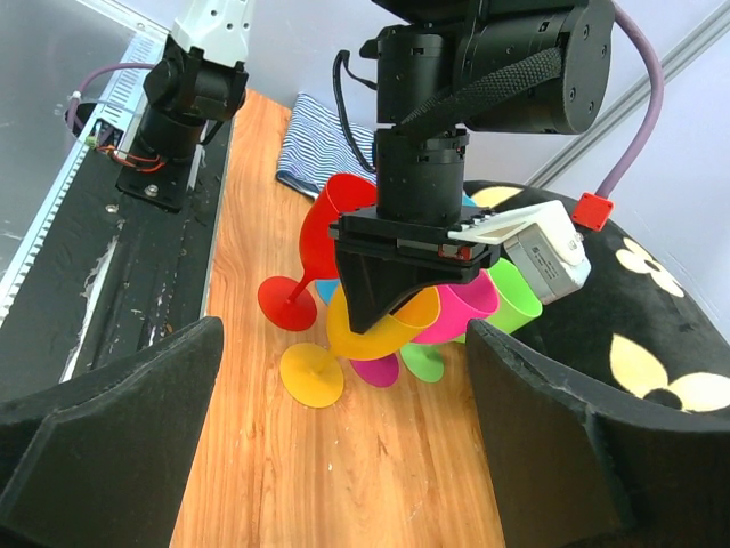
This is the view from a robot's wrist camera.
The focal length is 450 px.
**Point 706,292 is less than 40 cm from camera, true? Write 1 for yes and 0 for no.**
0

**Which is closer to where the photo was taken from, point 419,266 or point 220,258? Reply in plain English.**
Point 419,266 is nearer.

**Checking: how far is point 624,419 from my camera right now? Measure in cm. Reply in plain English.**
Roughly 6.6 cm.

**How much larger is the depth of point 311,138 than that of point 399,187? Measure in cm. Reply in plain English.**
48.3 cm.

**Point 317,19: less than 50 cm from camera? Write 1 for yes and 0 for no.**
0

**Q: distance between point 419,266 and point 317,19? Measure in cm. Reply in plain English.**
Straight line: 62.7 cm.

